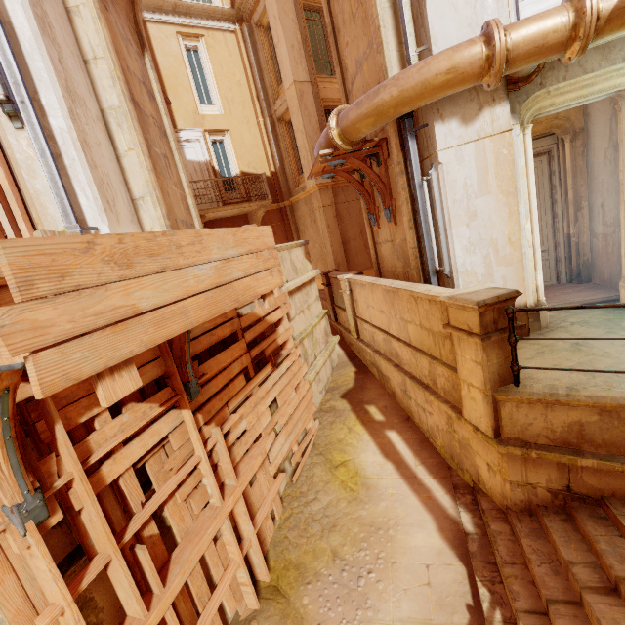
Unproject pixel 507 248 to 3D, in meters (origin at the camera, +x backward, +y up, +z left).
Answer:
(-4.84, 0.99, -3.01)

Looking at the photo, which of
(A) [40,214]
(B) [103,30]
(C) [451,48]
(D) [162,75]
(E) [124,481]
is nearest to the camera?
(E) [124,481]

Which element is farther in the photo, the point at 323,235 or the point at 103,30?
the point at 323,235

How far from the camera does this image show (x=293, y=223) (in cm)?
1590

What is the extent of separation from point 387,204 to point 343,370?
5.03 metres

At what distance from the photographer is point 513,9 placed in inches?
168

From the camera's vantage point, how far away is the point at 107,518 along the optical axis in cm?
277

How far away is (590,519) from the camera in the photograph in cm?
348

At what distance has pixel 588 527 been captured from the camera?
340 centimetres

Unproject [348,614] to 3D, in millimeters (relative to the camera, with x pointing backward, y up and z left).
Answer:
(-3879, -3752, -442)

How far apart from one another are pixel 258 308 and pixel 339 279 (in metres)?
4.19

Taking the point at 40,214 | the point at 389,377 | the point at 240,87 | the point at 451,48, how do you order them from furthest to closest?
the point at 240,87, the point at 389,377, the point at 451,48, the point at 40,214

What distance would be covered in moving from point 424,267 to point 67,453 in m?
5.36

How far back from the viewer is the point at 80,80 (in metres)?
4.09

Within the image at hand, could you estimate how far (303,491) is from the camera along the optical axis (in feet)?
18.6

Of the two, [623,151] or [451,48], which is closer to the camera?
[451,48]

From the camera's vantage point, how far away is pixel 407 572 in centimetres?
415

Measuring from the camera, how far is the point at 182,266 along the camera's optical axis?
76.7 inches

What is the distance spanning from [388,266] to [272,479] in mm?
5071

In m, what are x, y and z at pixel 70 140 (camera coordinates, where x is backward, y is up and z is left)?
(-3.60, 1.99, 2.79)

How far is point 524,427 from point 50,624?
4704 millimetres

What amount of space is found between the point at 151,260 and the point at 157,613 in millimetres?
3197
